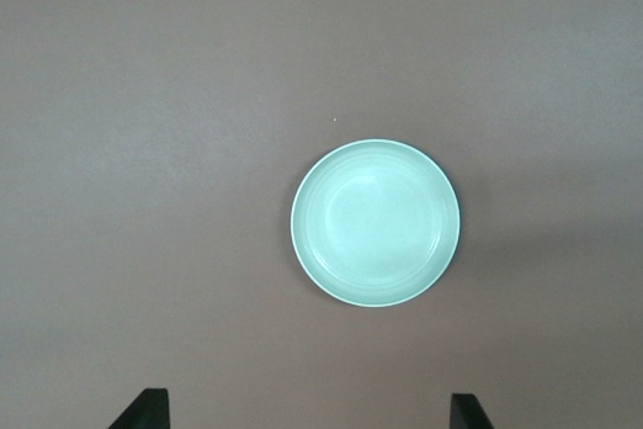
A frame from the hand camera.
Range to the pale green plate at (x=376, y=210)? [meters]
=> About 0.531 m.
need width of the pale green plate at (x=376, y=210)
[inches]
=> About 7.2 in.
